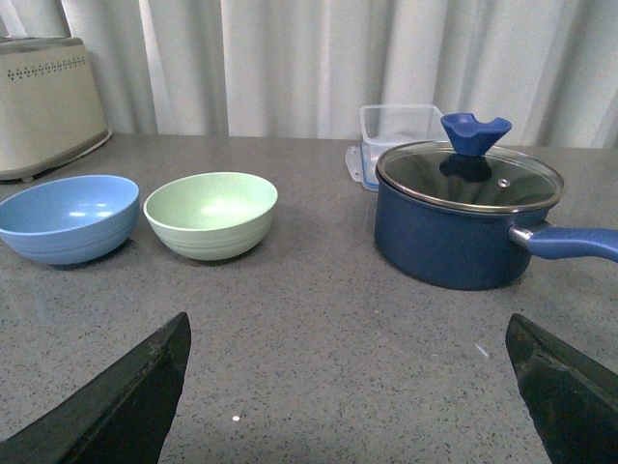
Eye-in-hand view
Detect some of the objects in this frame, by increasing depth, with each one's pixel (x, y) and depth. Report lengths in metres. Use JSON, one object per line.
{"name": "blue pot with lid", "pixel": [465, 212], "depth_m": 0.305}
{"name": "blue bowl", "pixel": [83, 218], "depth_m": 0.437}
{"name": "green bowl", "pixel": [215, 215], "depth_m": 0.453}
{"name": "beige kitchen appliance", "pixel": [52, 115], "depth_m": 0.597}
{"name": "clear plastic container", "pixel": [384, 127], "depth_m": 0.715}

